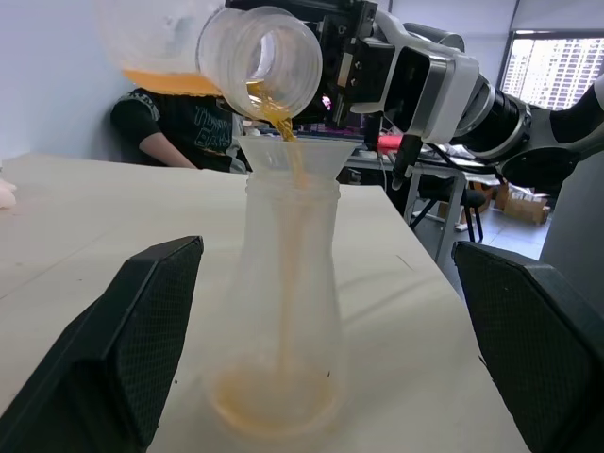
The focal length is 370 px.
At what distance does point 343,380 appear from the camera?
0.796ft

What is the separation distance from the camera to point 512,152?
1.080 feet

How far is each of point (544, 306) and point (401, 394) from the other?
0.649 ft

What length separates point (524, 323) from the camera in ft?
0.231

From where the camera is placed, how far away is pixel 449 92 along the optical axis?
21.0 centimetres

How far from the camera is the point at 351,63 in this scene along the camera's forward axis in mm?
190

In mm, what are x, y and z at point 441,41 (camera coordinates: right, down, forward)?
(90, -120, 238)

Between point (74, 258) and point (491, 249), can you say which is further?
point (74, 258)

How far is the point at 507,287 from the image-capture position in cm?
7.6

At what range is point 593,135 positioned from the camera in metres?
0.300

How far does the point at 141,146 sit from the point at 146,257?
1.088 m

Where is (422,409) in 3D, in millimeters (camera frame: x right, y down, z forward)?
(75, 113, 228)

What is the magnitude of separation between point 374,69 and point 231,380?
201 millimetres

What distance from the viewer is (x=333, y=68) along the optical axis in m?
0.199

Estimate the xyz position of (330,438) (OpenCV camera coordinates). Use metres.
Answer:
(0.016, 0.116, 0.203)

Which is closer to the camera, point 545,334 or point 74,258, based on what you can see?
point 545,334

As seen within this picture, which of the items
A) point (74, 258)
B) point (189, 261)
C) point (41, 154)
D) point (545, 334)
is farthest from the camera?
point (41, 154)

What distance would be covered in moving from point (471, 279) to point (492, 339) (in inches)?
0.62

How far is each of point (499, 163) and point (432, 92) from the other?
0.177 m

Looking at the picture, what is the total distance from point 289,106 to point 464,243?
0.114m

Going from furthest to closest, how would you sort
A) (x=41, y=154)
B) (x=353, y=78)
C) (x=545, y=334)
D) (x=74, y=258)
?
(x=41, y=154), (x=74, y=258), (x=353, y=78), (x=545, y=334)

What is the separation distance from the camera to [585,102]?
0.984ft

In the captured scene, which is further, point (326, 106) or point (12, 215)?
point (12, 215)
